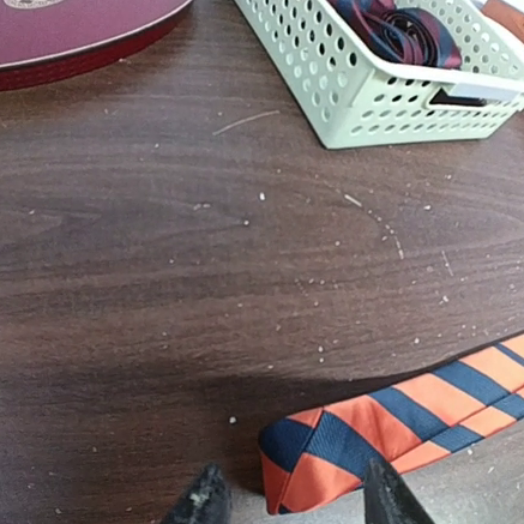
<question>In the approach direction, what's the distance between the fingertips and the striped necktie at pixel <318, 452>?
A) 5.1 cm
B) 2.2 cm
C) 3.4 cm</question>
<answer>A</answer>
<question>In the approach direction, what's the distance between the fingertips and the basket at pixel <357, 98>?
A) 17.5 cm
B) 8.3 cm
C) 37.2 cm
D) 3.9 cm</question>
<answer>A</answer>
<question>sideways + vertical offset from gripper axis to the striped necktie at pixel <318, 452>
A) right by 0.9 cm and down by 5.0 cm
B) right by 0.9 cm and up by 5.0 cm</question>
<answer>A</answer>
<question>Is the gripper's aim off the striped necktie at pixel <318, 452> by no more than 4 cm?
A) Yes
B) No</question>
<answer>B</answer>
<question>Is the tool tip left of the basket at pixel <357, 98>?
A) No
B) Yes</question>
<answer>B</answer>
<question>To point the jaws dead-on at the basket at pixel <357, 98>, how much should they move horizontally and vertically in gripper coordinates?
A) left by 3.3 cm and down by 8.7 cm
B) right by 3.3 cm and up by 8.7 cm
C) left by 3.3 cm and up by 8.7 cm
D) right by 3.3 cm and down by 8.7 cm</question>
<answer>B</answer>
